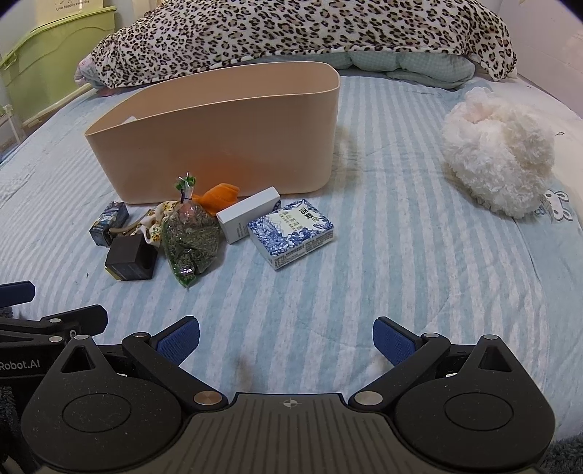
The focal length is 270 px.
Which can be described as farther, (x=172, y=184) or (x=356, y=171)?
(x=356, y=171)

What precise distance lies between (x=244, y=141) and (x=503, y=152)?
0.283 metres

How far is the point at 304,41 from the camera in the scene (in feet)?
1.824

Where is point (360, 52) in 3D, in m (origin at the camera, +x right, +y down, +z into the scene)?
(0.189, -0.555, 0.573)

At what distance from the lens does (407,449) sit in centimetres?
4.0

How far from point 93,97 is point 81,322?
120.0 cm

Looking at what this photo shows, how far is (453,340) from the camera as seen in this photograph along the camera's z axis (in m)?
0.179

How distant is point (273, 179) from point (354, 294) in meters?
0.136

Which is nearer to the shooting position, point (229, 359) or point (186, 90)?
point (229, 359)

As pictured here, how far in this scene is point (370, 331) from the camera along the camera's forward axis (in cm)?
19.2

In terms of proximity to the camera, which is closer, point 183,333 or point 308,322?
point 183,333

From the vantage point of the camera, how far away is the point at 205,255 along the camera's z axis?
219 mm

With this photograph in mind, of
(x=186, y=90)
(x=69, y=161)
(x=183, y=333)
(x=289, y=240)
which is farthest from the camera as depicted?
(x=69, y=161)

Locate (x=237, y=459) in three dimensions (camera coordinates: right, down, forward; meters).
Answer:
(-0.010, 0.037, 0.039)

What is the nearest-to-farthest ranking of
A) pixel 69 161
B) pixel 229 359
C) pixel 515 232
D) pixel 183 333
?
pixel 183 333
pixel 229 359
pixel 515 232
pixel 69 161

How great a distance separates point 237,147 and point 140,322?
6.96 inches

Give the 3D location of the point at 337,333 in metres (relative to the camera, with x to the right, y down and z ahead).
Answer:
(0.034, 0.057, 0.193)

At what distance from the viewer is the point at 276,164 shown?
248 mm

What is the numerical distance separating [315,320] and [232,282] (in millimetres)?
75

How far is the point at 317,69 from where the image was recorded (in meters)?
0.309

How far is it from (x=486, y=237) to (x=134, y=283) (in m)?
0.362

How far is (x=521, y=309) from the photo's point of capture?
7.18 inches

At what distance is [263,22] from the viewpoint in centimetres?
52.1
